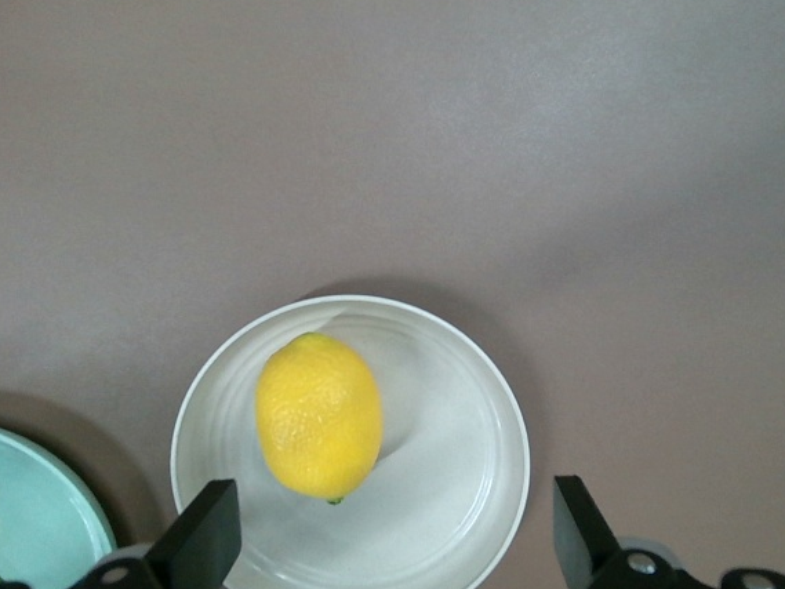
nearest pick (the plate at (424, 530), the lemon at (316, 397)):
lemon
the lemon at (316, 397) measured width (cm):
6.1
real distance the plate at (424, 530) to the lemon at (316, 397) (cm):
12.2
